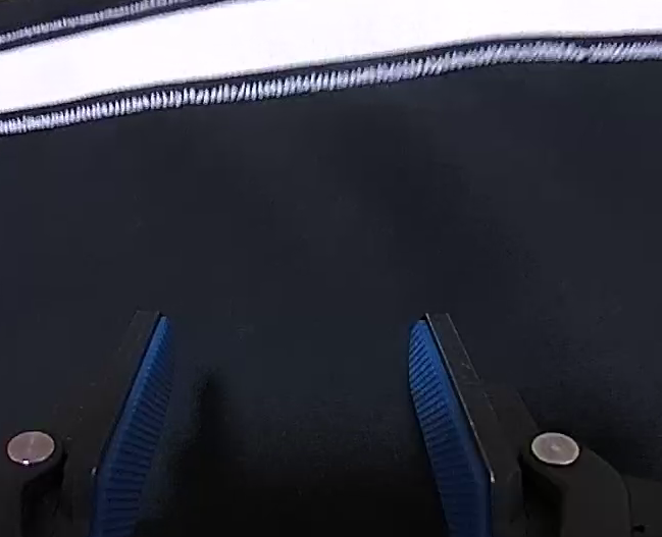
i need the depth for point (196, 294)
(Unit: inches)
~6.4 inches
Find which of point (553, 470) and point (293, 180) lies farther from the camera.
point (293, 180)
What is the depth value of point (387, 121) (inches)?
~6.8 inches
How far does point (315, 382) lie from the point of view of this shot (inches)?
~5.9 inches
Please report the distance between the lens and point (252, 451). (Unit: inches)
~5.8 inches
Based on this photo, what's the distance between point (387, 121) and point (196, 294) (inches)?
~2.8 inches
